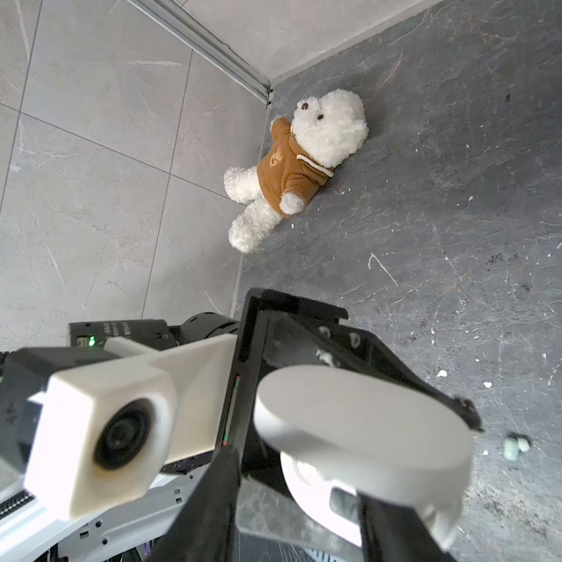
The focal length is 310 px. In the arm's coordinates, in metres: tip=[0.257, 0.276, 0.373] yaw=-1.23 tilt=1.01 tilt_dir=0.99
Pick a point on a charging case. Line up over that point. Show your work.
Charging case: at (358, 418)
Spot straight below the gripper: (521, 396)
Error right in the image ≈ 0.027 m (measured parallel to the ground, though from here the point appears left of the landing spot)
Error up in the image ≈ 0.014 m (measured parallel to the ground, though from here the point appears below the landing spot)
Image right, in the arm's axes = (cos(yaw), sin(yaw)) = (cos(-1.23), sin(-1.23)) = (0.334, -0.942)
Image up, in the arm's axes = (-sin(yaw), cos(yaw)) = (0.942, 0.334)
Move = error right × image right + error up × image up = 0.027 × (0.334, -0.942) + 0.014 × (0.942, 0.334) = (0.022, -0.021) m
Goal = tip + move = (0.257, 0.276) + (0.022, -0.021) = (0.279, 0.255) m
Distance to move = √(0.022² + (-0.021)²) = 0.030 m
Lined up to begin with (within 0.02 m)? 0.030 ≥ 0.02, so no
